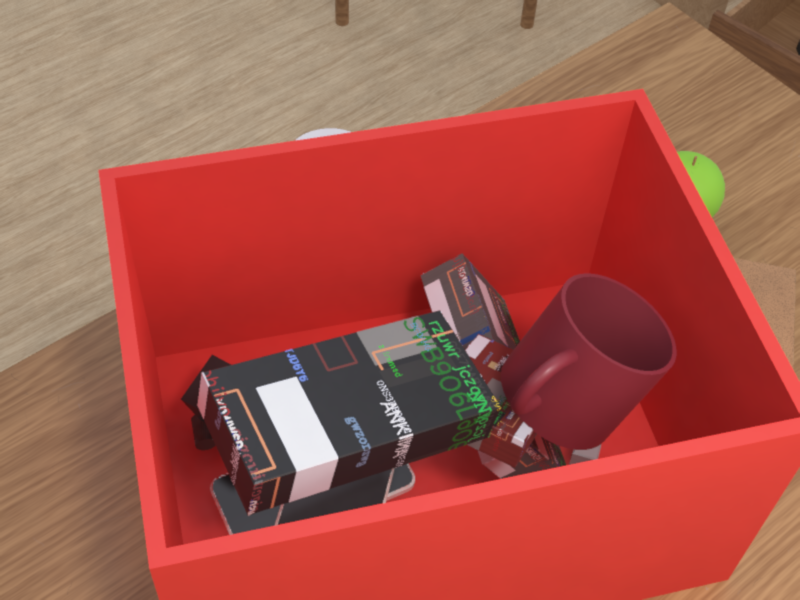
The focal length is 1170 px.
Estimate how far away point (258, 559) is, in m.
0.652
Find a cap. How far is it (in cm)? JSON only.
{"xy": [201, 434], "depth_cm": 91.1}
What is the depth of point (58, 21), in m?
2.363
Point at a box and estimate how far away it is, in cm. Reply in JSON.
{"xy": [344, 409], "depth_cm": 72.5}
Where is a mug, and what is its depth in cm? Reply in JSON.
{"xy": [579, 369], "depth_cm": 74.9}
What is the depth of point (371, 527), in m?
0.655
